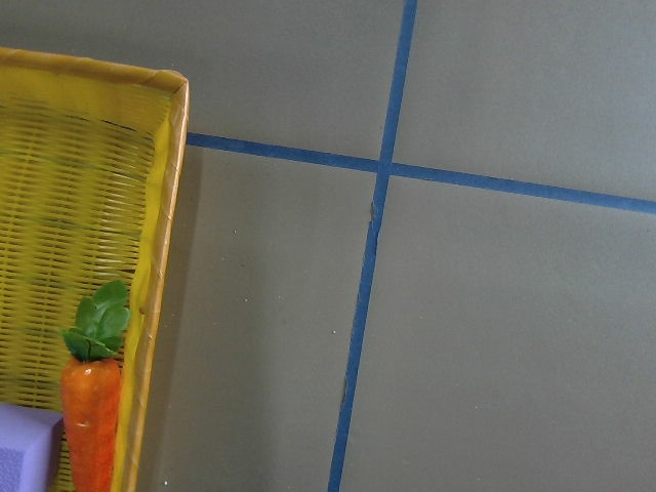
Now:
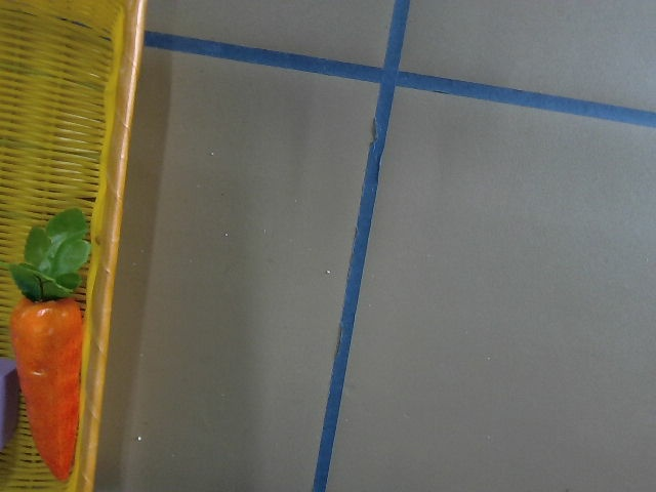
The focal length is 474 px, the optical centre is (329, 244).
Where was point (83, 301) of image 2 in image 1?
[121, 360]
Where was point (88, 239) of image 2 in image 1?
[128, 306]
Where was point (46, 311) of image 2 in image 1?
[92, 369]
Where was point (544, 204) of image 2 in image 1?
[519, 272]
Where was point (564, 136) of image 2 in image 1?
[533, 215]
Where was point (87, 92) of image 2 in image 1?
[130, 182]
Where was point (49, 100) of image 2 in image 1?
[99, 189]
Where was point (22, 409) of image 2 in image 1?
[63, 457]
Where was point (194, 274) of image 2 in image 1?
[217, 334]
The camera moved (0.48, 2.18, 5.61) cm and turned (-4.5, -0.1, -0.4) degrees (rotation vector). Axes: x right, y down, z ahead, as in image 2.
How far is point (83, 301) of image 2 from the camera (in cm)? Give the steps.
Same point in image 1: (121, 360)
Lens distortion: small
Corrected for the turn = (121, 360) rotated by (4.5, 0.1, 0.4) degrees = (125, 320)
Shift in x = 125 - 83 = 42 px
Pixels from centre = 125 - 329 = -204 px
Depth = (focal length × move right - pixels from centre × move ahead) / shift = (474 × 0.48 - (-204) × 5.61) / 42 = (227.52 - (-1144.44)) / 42 = 1371.96 / 42 = 32.7 cm
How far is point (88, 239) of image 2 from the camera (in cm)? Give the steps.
Same point in image 1: (128, 306)
Lens distortion: small
Corrected for the turn = (128, 306) rotated by (4.5, 0.1, 0.4) degrees = (130, 267)
Shift in x = 130 - 88 = 42 px
Pixels from centre = 130 - 329 = -199 px
Depth = (focal length × move right - pixels from centre × move ahead) / shift = (474 × 0.48 - (-199) × 5.61) / 42 = (227.52 - (-1116.39)) / 42 = 1343.91 / 42 = 32.0 cm
